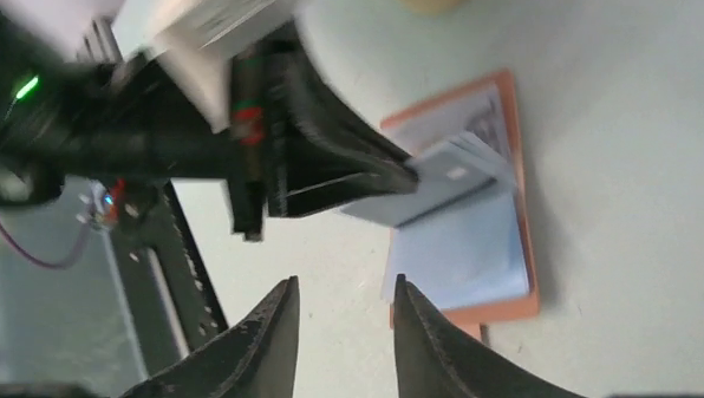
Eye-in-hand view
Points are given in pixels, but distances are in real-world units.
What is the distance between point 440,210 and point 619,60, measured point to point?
As the crow flies, point 440,210 to point 619,60 is 13.3 cm.
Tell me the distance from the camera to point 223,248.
From the lens, point 223,248 is about 48.7 cm away.
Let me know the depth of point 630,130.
From where the picture was taken, point 630,130 is about 28.0 cm away.
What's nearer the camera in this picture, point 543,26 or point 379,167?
Of point 543,26 and point 379,167, the one in front from the camera's view is point 379,167.
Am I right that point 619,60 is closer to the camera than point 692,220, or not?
No
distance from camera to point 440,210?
From the lens, point 440,210 is about 33.1 cm away.
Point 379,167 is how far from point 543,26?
From point 543,26 to point 379,167 it is 15.0 cm.
